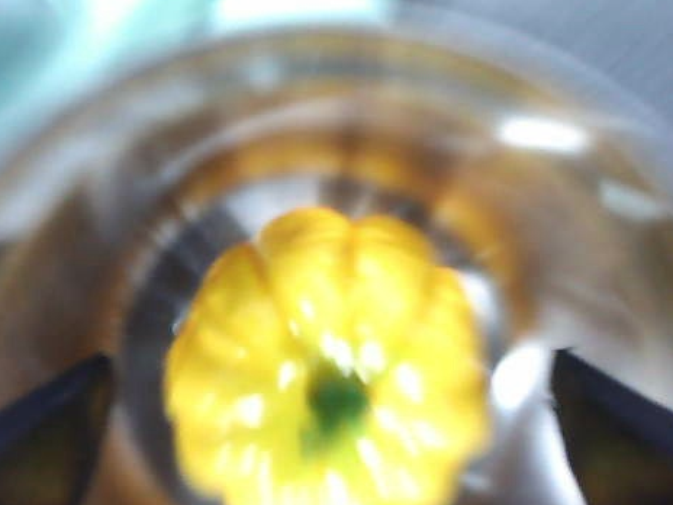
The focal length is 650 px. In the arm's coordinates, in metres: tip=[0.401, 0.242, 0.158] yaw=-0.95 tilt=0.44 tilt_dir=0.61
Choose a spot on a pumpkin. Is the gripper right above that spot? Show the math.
Pumpkin: pixel (331, 430)
Going straight down, the gripper lands at: (334, 362)
Offset right in the picture ≈ 0.000 m
Offset up in the picture ≈ -0.016 m
Picture right, in the arm's axes = (cos(yaw), sin(yaw)) = (cos(-0.95), sin(-0.95)) = (0.582, -0.813)
Picture up, in the arm's axes = (-sin(yaw), cos(yaw)) = (0.813, 0.582)
Move = offset right · picture right + offset up · picture up = 0.000 · (0.582, -0.813) + (-0.016) · (0.813, 0.582) = (-0.013, -0.009) m
Goal = tip + move = (0.401, 0.242) + (-0.013, -0.009) = (0.388, 0.233) m
Distance to move = √((-0.013)² + (-0.009)²) = 0.016 m
Lined up (within 0.02 m)? 0.016 < 0.02, so yes
